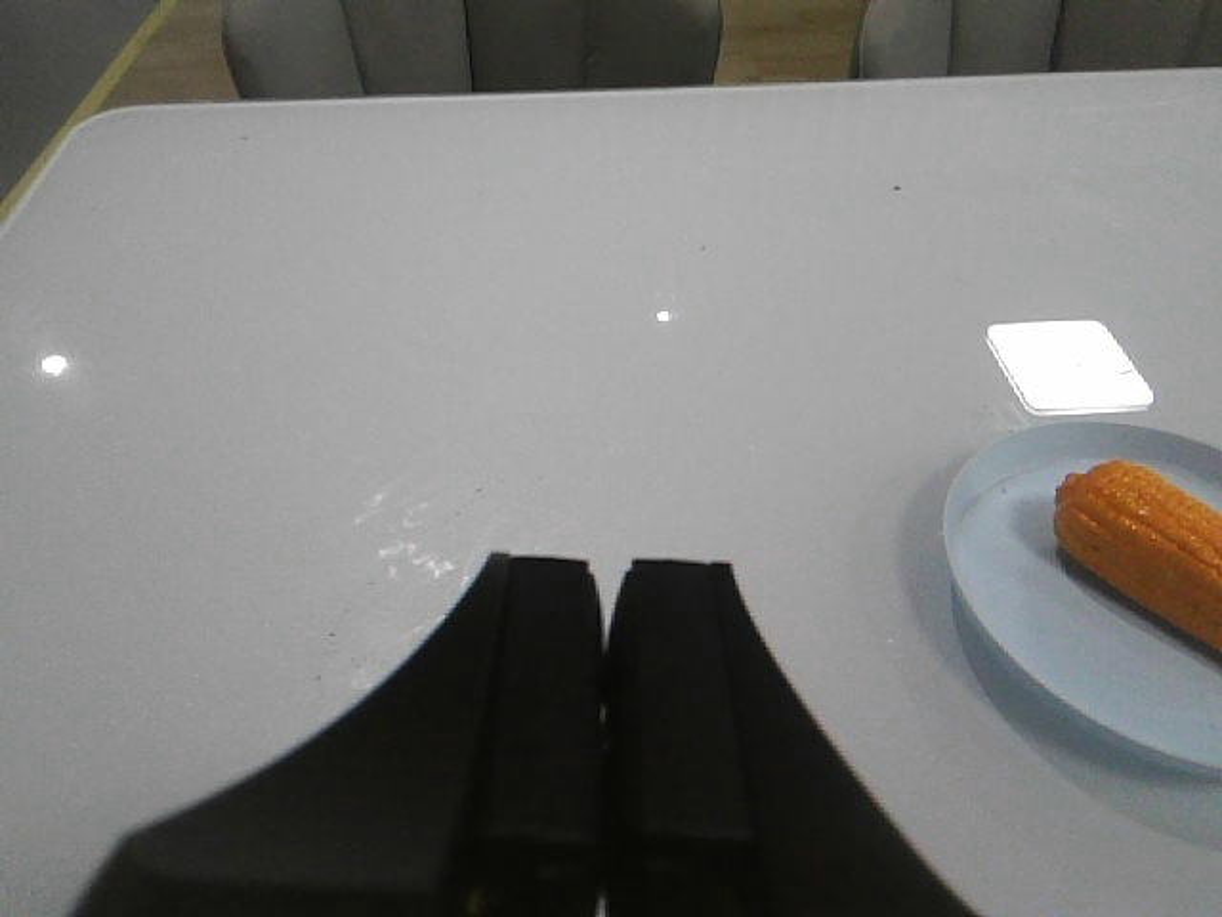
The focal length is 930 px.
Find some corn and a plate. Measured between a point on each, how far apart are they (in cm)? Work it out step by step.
Corn: at (1127, 524), depth ≈ 40.0 cm
Plate: at (1117, 667), depth ≈ 38.5 cm
Difference in the image plane ≈ 5.8 cm
Depth difference = 40.0 - 38.5 = 1.5 cm
Straight-line distance = sqrt(difference in the image plane^2 + depth difference^2) = sqrt(5.8^2 + 1.5^2) = 6.0 cm
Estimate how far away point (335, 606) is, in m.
0.412
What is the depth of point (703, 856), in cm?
7.1
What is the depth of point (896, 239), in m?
0.627
